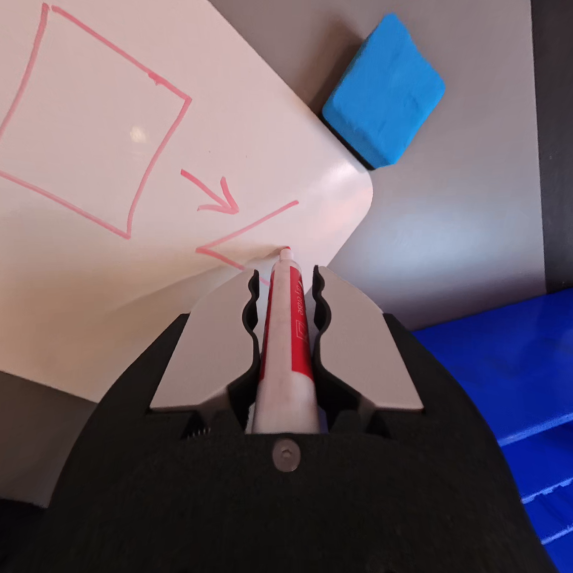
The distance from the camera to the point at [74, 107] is 118 mm.
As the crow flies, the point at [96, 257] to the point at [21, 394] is 107 mm.
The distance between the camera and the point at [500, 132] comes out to 169 mm.
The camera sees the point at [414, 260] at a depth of 188 mm.
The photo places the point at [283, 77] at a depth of 132 mm.
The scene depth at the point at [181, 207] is 142 mm.
